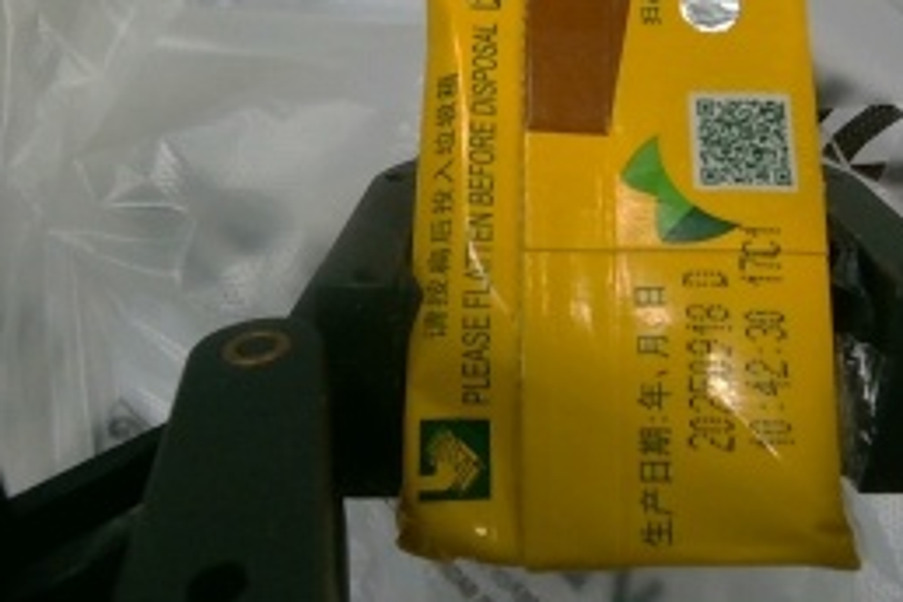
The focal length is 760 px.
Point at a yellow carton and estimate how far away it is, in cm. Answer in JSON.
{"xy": [621, 369], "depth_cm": 7.4}
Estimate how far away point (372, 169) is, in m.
0.181
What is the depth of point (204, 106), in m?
0.175
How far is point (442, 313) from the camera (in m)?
0.076
